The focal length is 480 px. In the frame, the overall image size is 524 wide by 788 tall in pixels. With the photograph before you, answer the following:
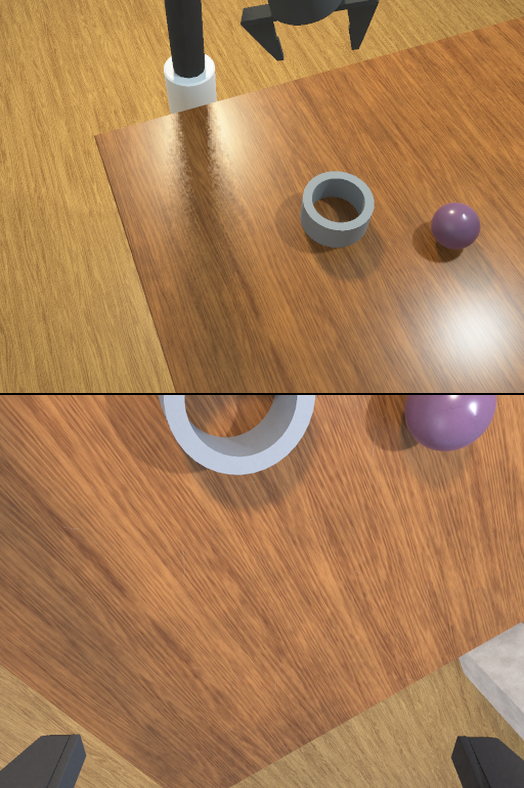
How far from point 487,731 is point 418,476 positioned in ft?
6.73

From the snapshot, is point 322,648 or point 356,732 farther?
point 356,732

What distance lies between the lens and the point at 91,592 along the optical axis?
16.40 inches

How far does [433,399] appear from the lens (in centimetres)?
34.9

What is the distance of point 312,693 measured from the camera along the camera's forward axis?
0.57 meters

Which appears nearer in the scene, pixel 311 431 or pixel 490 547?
pixel 311 431

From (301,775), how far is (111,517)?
178.7cm

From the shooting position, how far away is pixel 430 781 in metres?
2.26

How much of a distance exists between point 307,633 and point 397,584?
107 millimetres

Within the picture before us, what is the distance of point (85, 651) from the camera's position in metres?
0.45

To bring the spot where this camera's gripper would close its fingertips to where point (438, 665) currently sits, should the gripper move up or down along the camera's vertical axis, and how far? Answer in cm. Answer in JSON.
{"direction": "down", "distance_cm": 6.3}

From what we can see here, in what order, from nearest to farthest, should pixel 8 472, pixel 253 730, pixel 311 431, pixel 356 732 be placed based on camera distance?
pixel 8 472
pixel 311 431
pixel 253 730
pixel 356 732

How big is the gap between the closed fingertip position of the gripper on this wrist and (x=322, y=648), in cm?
44.4

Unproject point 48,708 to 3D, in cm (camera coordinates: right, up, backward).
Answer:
(-62.8, -34.3, -141.6)

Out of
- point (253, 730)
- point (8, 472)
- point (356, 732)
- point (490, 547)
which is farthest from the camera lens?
point (356, 732)

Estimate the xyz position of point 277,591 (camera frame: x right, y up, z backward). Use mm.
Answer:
(16, 0, -471)

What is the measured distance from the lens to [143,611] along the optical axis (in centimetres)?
44.2

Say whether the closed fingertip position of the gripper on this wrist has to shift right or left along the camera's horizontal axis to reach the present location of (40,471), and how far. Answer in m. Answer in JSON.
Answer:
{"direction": "left", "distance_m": 0.163}

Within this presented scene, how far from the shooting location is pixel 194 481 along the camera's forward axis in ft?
1.27

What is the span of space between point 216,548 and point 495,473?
0.914 feet

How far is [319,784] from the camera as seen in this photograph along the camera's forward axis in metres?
2.02

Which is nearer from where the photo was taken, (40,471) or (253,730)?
(40,471)

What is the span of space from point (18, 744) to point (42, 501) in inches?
53.10

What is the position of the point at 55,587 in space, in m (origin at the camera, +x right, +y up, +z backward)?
(-0.173, 0.004, -0.405)

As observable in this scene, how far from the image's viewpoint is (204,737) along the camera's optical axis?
557 mm

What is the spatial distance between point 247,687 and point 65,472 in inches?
11.50

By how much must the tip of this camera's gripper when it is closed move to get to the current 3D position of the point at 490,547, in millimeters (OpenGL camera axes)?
(244, 76, -423)
